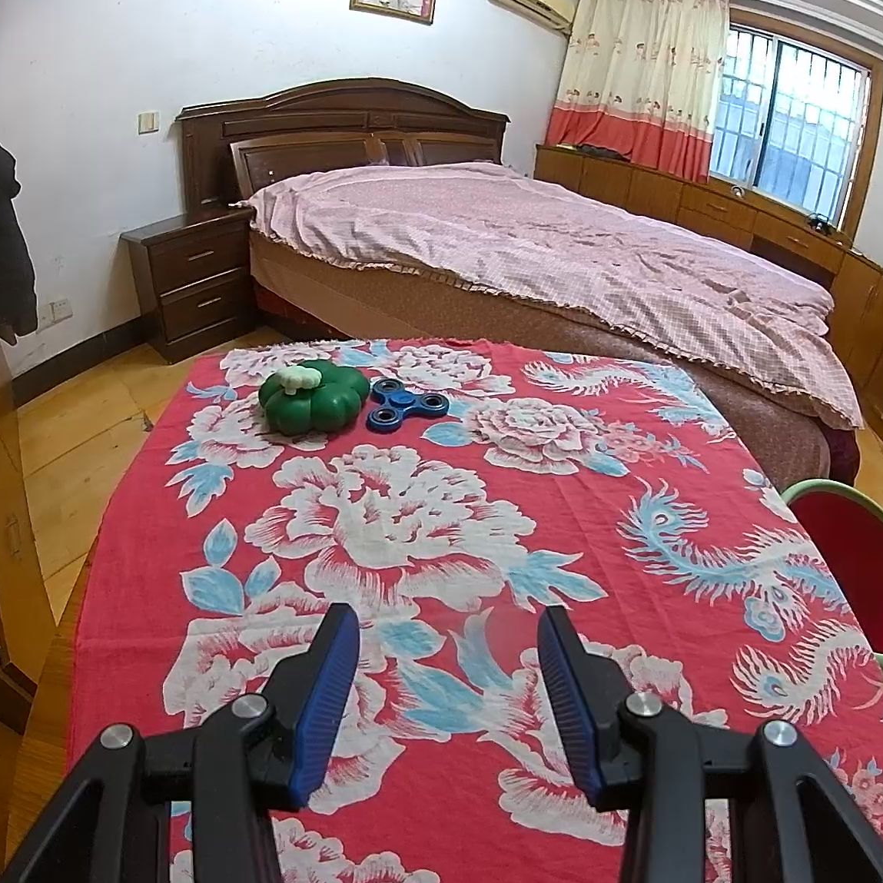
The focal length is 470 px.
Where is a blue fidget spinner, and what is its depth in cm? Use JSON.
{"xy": [389, 393], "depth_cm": 40.4}
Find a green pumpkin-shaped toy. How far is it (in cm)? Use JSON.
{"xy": [307, 396], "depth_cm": 35.8}
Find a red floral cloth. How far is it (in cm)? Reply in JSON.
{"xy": [449, 854], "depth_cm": 16.3}
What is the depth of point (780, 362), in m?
0.700
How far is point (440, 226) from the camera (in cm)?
117.2
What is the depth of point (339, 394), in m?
0.364
